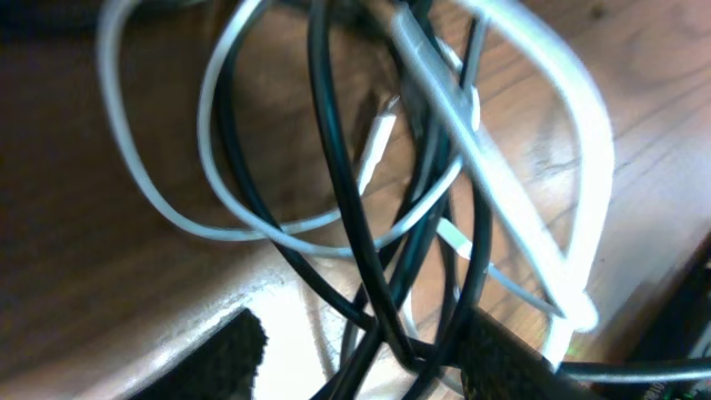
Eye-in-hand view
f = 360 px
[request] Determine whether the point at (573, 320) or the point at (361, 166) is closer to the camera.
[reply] the point at (361, 166)
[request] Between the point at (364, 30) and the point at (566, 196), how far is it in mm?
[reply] 148 millimeters
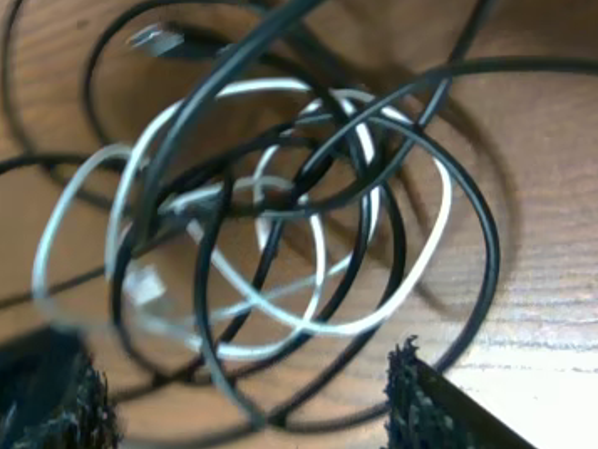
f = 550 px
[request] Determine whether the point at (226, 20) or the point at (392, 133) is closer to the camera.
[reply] the point at (392, 133)
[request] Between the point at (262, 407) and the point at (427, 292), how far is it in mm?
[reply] 106 millimeters
